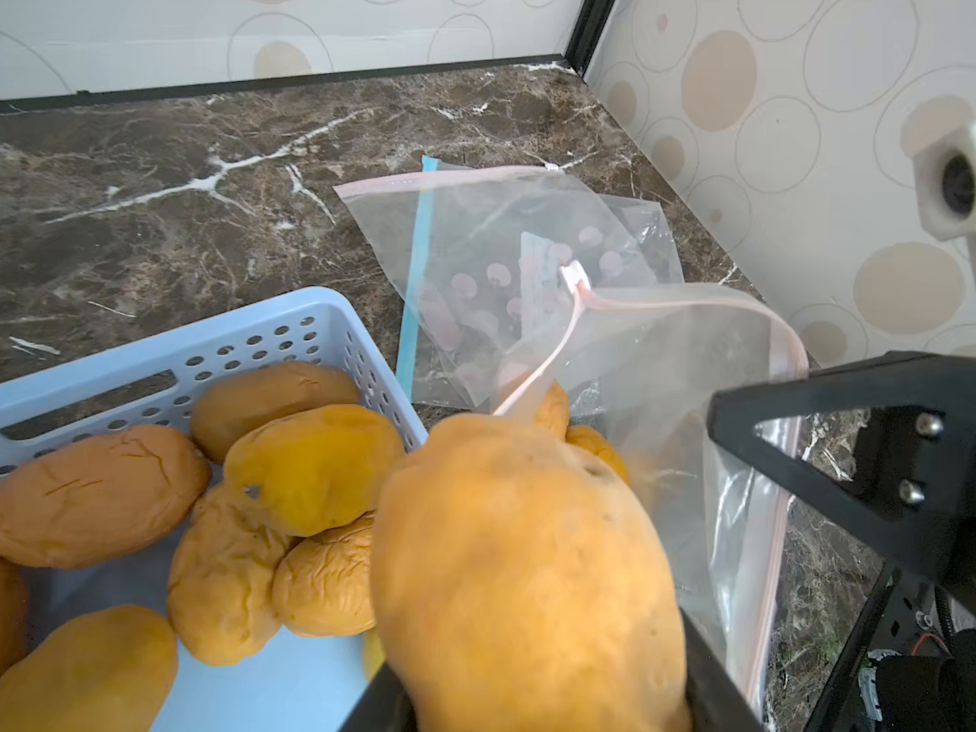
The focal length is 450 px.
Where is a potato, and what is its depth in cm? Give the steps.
Position in the image: (102, 498)
Endpoints: (73, 444), (109, 558)
Size in the image = sqrt((109 - 73)^2 + (558 - 444)^2) = 120 px
Actual size ≈ 5.6 cm
Depth = focal length * actual size / size in the image = 450 * 5.6 / 120 = 21.0 cm
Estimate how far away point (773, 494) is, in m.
0.163
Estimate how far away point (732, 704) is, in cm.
6.7
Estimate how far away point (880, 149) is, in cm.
48.8
